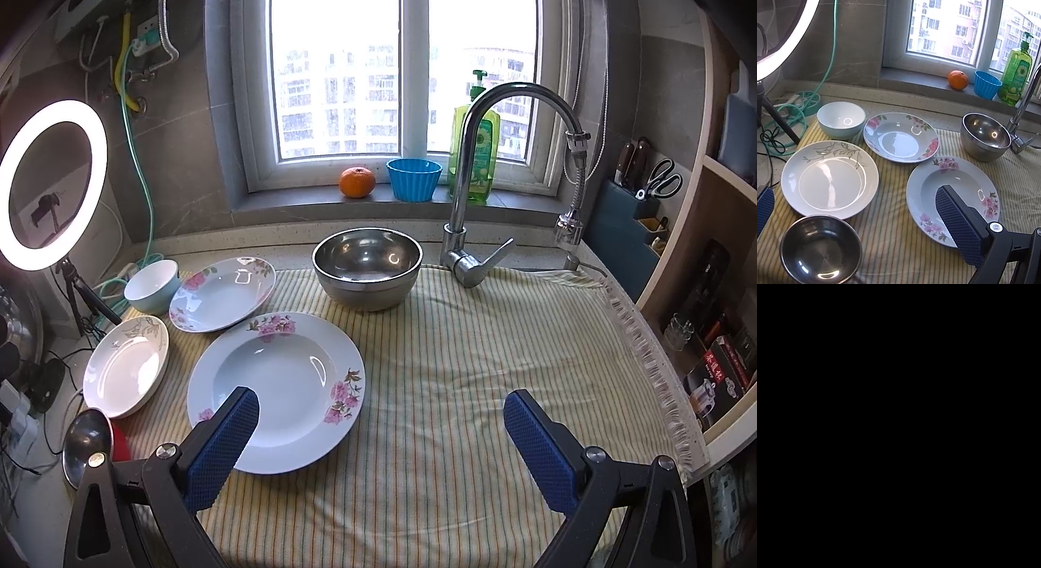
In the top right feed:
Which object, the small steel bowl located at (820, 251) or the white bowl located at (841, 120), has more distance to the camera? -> The white bowl lies farther out.
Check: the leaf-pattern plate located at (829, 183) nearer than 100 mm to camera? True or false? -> False
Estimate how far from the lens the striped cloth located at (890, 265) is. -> Approximately 26.0 cm.
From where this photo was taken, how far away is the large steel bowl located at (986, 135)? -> Roughly 49.5 cm from the viewpoint.
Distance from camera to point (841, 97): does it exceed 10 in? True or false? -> True
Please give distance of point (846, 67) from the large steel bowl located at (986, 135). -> Best guess: 47.7 cm.
